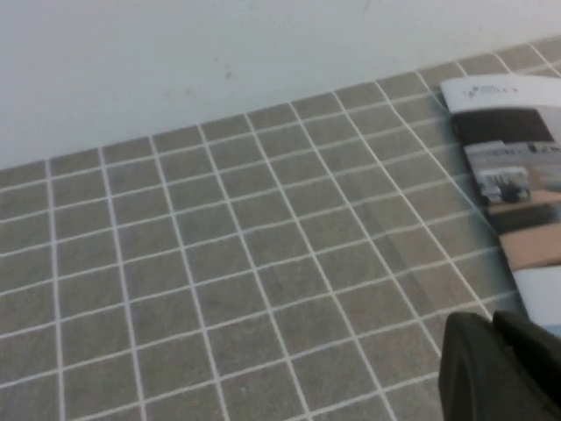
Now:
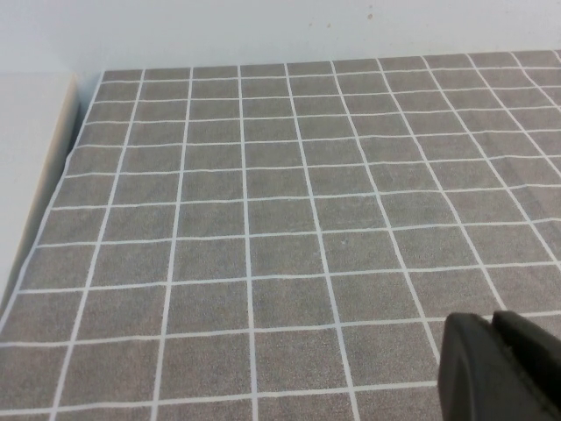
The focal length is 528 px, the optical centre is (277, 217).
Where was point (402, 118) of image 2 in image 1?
[282, 196]
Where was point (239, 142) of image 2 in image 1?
[116, 263]
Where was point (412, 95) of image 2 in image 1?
[288, 161]
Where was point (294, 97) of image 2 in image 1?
[168, 185]
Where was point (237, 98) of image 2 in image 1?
[105, 197]
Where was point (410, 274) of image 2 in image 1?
[314, 416]
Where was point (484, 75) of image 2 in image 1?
[355, 121]
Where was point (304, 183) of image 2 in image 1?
[194, 310]
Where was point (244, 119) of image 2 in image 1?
[117, 228]
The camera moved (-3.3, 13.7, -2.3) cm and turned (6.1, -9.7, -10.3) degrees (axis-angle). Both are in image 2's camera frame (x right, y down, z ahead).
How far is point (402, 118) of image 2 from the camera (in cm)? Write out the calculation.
Match in image 1: (282, 196)
Lens distortion: small
Without the rotation = (282, 196) rotated by (-6.1, 9.7, 10.3) degrees = (371, 262)
Disparity in y = 262 − 118 = 144 px
Pixels from centre = 262 − 217 = 45 px
Depth = (focal length × move down − pixels from centre × move ahead) ÷ disparity = (528 × 13.7 − 45 × (-2.3)) ÷ 144 = (7233.6 − (-103.5)) ÷ 144 = 7337.1 ÷ 144 = 51.0 cm
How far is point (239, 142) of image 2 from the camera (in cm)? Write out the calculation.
Match in image 1: (116, 263)
Lens distortion: small
Without the rotation = (116, 263) rotated by (-6.1, 9.7, 10.3) degrees = (198, 296)
Disparity in y = 296 − 142 = 154 px
Pixels from centre = 296 − 217 = 79 px
Depth = (focal length × move down − pixels from centre × move ahead) ÷ disparity = (528 × 13.7 − 79 × (-2.3)) ÷ 154 = (7233.6 − (-181.7)) ÷ 154 = 7415.3 ÷ 154 = 48.2 cm
